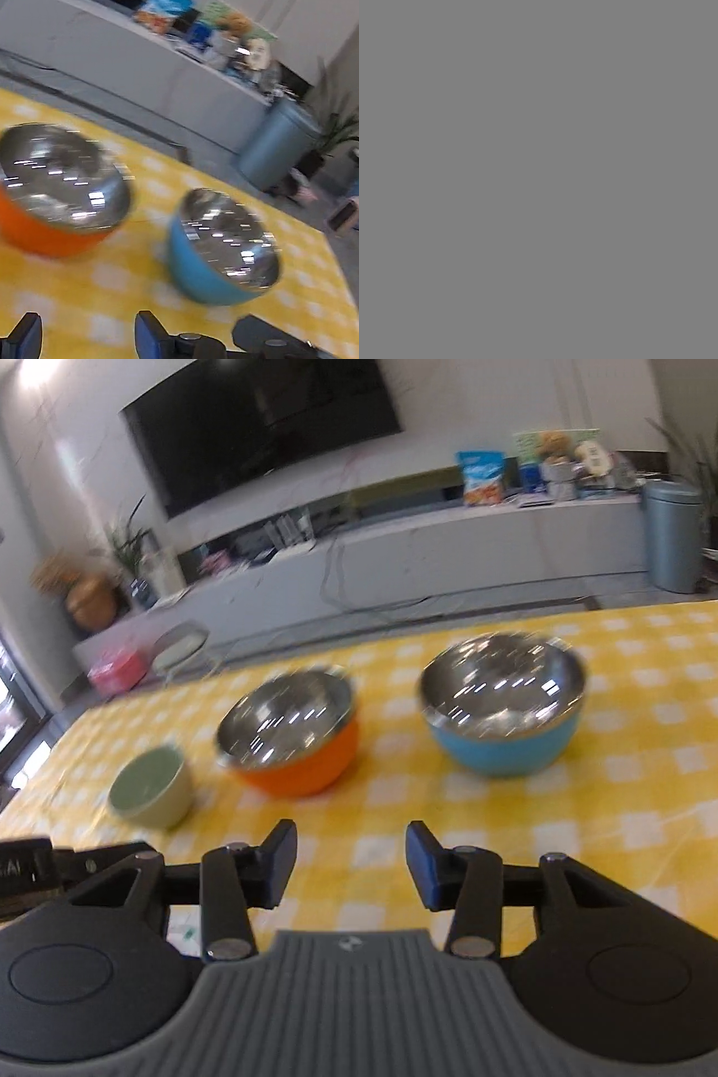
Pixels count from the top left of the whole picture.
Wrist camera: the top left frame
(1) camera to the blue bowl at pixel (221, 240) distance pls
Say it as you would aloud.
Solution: forty centimetres
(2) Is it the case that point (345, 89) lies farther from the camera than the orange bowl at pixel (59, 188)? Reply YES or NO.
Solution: YES
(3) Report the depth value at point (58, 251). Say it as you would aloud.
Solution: twenty-nine centimetres
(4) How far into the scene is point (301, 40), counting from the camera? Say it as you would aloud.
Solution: one hundred eighty-four centimetres
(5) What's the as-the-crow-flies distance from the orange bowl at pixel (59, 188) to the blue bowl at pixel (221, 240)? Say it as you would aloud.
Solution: seventeen centimetres
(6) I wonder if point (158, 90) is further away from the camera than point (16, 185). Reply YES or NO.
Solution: YES
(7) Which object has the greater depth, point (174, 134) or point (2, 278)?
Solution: point (174, 134)
